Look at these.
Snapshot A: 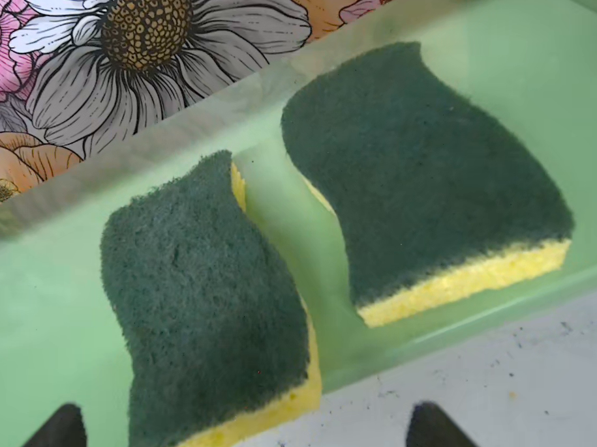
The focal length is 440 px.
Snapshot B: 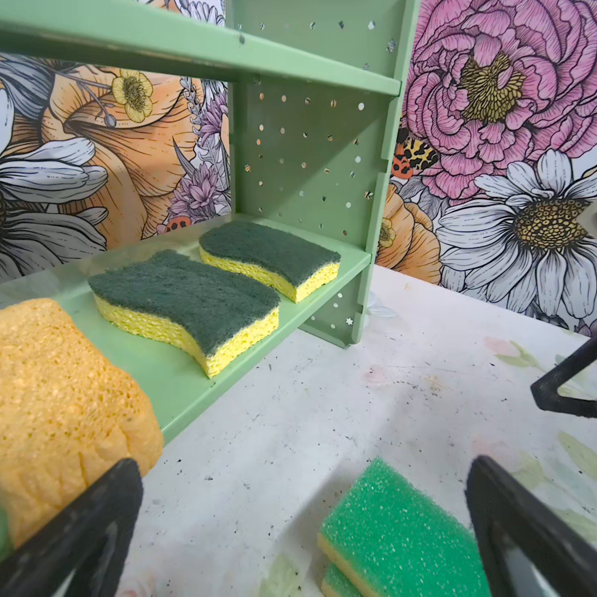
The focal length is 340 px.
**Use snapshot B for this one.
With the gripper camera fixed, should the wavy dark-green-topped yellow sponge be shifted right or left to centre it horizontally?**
Right

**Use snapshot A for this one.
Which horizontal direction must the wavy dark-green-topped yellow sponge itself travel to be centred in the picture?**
Left

